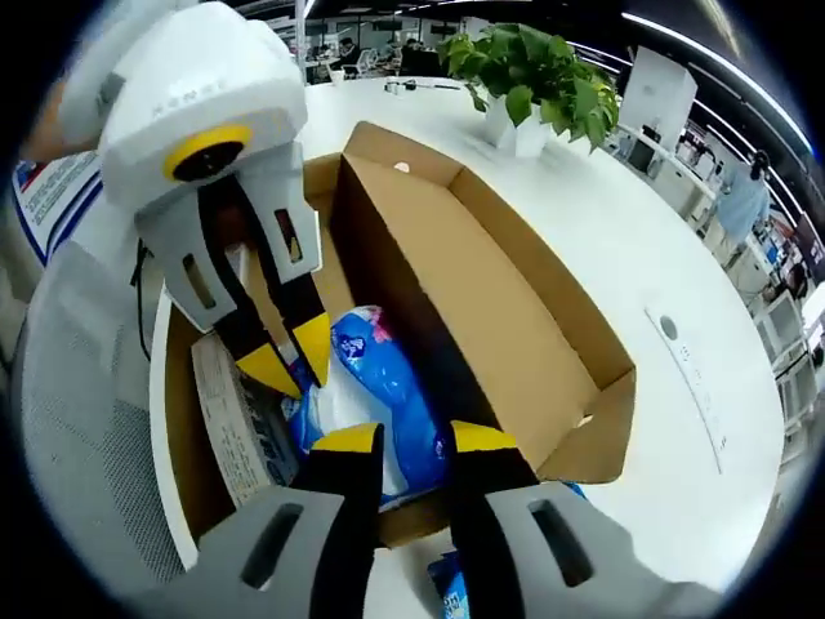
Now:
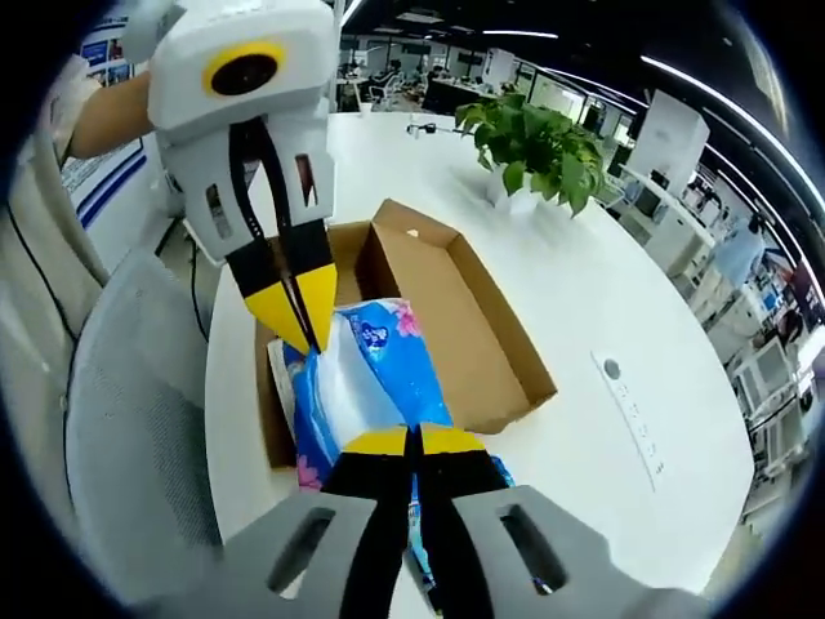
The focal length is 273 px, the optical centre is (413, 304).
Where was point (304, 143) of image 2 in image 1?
moved
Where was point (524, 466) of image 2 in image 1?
hidden
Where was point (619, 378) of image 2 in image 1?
[677, 339]
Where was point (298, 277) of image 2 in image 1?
moved
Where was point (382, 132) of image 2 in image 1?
[358, 95]
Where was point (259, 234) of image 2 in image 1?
moved
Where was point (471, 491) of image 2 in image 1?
on the gripper
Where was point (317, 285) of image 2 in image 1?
moved
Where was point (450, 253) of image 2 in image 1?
[455, 193]
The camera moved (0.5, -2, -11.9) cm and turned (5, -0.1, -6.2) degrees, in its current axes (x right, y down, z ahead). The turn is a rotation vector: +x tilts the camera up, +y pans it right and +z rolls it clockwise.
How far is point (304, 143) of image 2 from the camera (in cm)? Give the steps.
Match in image 1: it moved, so can't triangulate
Depth ≈ 10.2 cm
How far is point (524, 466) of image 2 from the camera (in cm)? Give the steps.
Match in image 1: hidden, so can't triangulate
Depth ≈ 25.9 cm
